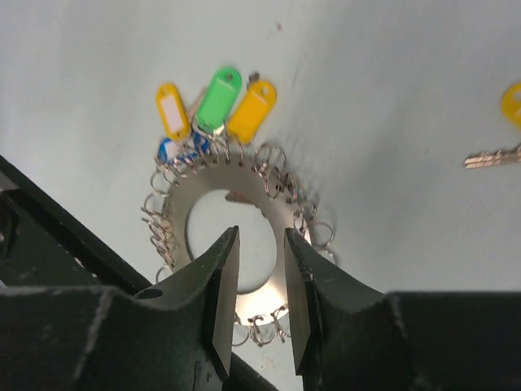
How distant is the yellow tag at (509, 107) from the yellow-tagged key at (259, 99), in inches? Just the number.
5.8
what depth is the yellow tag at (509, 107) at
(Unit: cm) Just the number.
16.7
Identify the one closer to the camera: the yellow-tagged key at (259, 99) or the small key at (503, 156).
small key
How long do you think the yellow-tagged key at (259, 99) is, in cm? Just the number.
4.4
